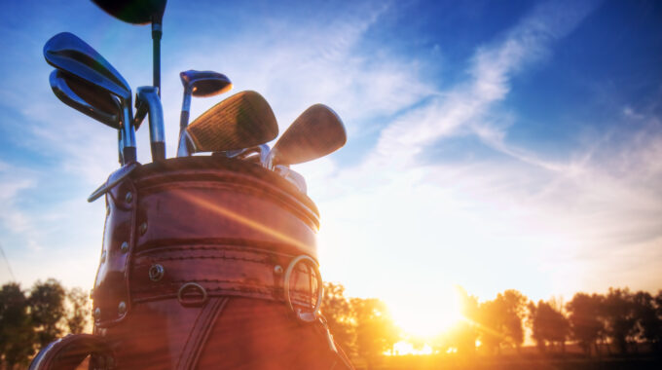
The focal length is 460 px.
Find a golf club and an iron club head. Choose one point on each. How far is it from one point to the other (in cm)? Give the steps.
Golf club: at (94, 76), depth ≈ 43.2 cm
Iron club head: at (309, 137), depth ≈ 48.6 cm
Gap in the image plane ≈ 20.4 cm
Depth gap = 48.6 − 43.2 = 5.4 cm
Distance = √(gap in the image plane² + depth gap²) = √(20.4² + 5.4²) = 21.1 cm
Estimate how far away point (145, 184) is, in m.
0.37
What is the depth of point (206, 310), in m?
0.34
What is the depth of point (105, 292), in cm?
36.3
